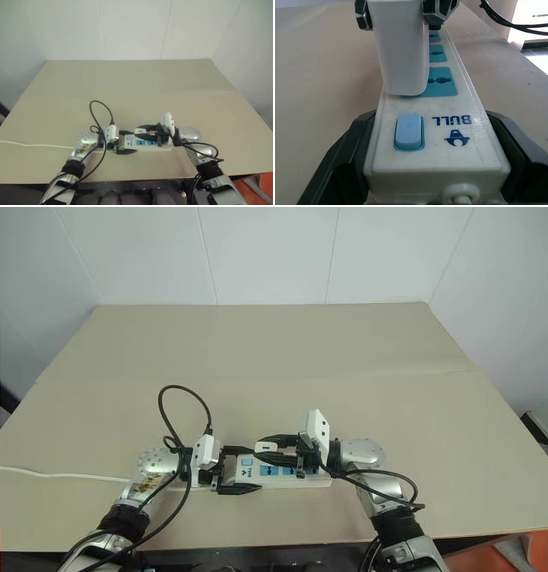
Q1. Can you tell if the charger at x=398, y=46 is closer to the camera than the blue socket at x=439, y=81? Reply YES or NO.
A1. YES

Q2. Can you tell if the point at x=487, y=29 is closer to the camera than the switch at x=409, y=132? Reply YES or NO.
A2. NO

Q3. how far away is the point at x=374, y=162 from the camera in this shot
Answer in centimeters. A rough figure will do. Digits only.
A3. 6

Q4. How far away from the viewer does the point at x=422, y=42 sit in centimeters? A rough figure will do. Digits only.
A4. 7

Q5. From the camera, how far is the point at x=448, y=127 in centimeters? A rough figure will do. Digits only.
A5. 8

